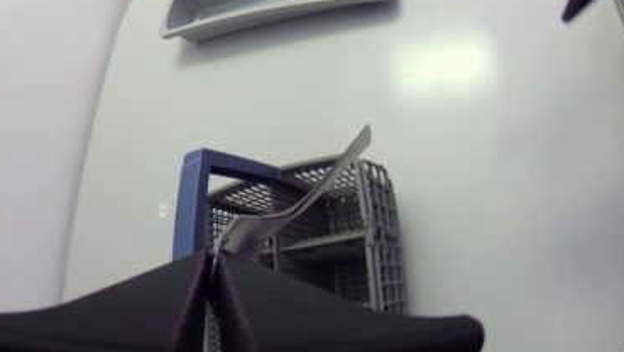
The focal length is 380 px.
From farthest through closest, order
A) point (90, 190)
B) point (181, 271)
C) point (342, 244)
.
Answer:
point (90, 190) → point (342, 244) → point (181, 271)

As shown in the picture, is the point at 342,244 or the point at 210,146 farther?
the point at 210,146

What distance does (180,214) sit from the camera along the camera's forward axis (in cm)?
20.9

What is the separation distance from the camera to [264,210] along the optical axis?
1.160ft

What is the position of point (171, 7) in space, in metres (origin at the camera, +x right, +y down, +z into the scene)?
(-0.213, -0.271, 0.539)

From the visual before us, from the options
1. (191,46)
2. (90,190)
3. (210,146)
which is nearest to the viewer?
(210,146)

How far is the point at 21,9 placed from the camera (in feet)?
1.719

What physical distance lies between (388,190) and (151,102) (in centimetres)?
44.8

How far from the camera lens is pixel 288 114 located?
0.458 metres

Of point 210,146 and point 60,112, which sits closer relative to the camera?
point 210,146

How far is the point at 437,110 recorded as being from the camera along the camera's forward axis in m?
0.375

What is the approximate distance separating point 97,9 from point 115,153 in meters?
0.364

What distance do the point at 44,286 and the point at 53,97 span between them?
14.93 inches

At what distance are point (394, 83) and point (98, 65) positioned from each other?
2.078 ft

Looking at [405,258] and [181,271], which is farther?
[405,258]

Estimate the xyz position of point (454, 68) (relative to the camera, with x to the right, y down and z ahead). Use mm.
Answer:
(154, -107, 374)

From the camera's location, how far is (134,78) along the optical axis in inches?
25.10

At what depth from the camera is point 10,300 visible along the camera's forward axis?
0.511m

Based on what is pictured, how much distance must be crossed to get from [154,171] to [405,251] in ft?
1.270

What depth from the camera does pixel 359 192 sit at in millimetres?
268

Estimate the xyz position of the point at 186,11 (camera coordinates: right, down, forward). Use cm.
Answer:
(-19.5, -27.3, 56.4)

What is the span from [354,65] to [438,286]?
25.6 centimetres

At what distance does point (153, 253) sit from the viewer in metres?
0.510
